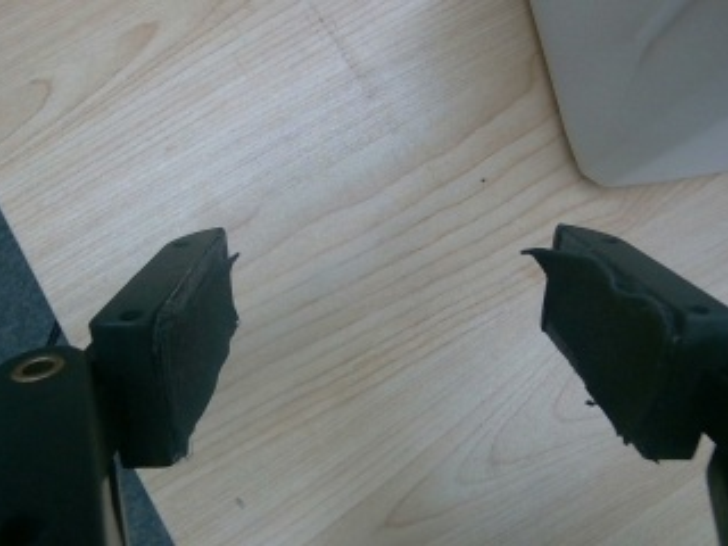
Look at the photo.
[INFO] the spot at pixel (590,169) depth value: 19.3 cm
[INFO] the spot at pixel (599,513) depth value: 18.9 cm
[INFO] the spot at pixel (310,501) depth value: 18.7 cm
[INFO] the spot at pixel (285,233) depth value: 20.1 cm
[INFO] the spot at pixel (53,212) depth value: 20.1 cm
